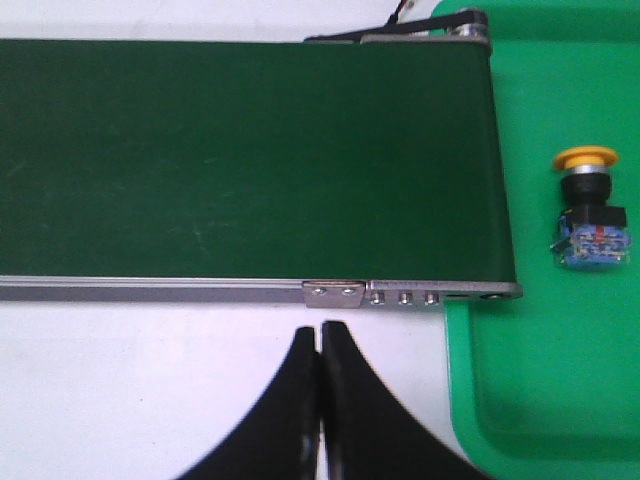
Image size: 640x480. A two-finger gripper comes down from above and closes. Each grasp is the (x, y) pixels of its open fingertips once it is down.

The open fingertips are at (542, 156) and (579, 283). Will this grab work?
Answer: Yes

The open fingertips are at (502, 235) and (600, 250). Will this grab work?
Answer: No

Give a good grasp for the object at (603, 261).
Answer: [[527, 209], [634, 224]]

